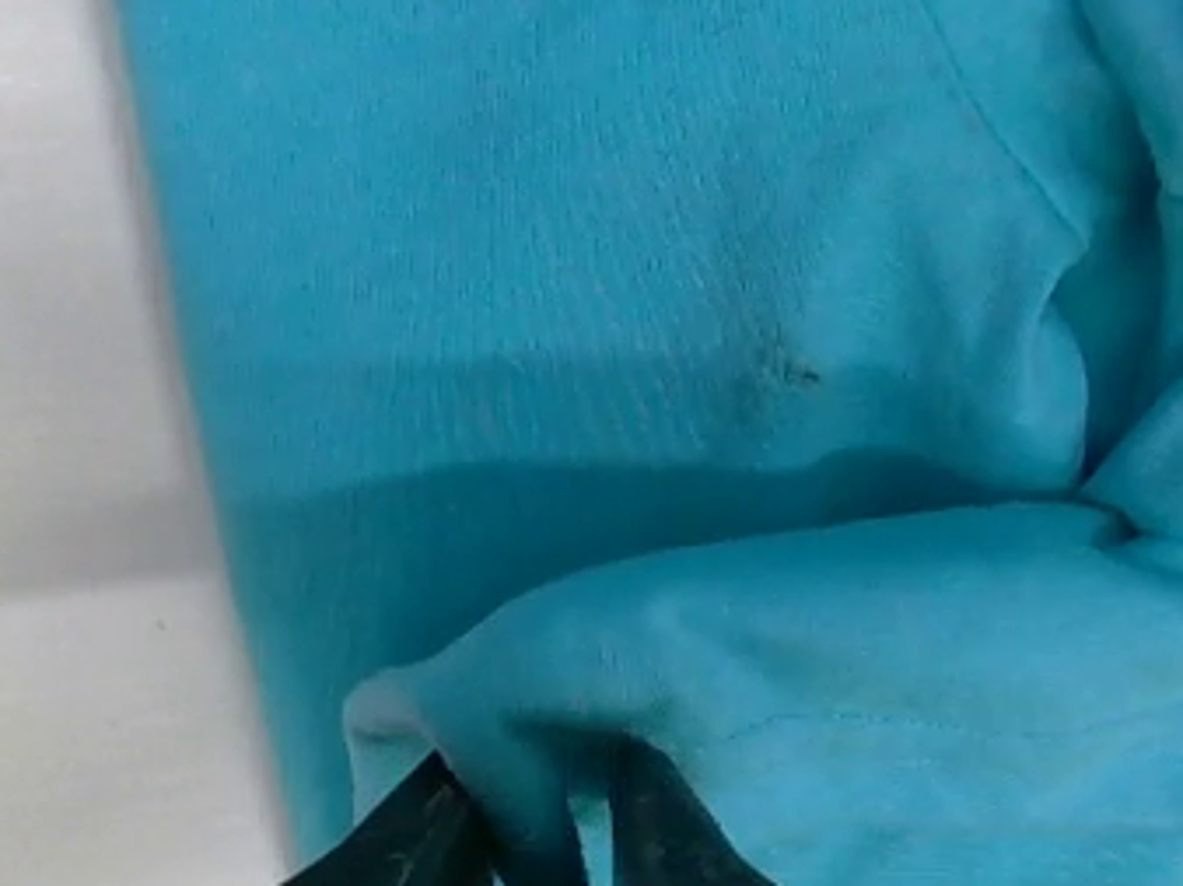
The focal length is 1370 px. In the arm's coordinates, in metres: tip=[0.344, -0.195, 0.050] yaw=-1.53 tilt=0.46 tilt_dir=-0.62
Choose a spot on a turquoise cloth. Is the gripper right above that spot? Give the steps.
Turquoise cloth: pixel (631, 183)
Spot straight below the gripper: (551, 771)
Offset right in the picture ≈ 0.018 m
Offset up in the picture ≈ 0.055 m
Picture right, in the arm's axes = (cos(yaw), sin(yaw)) = (cos(-1.53), sin(-1.53)) = (0.041, -0.999)
Picture up, in the arm's axes = (-sin(yaw), cos(yaw)) = (0.999, 0.041)
Move = offset right · picture right + offset up · picture up = 0.018 · (0.041, -0.999) + 0.055 · (0.999, 0.041) = (0.056, -0.016) m
New position = tip + move = (0.344, -0.195) + (0.056, -0.016) = (0.400, -0.211) m
Length of the move = √(0.056² + (-0.016)²) = 0.058 m
Lined up (within 0.02 m)? 0.058 ≥ 0.02, so no
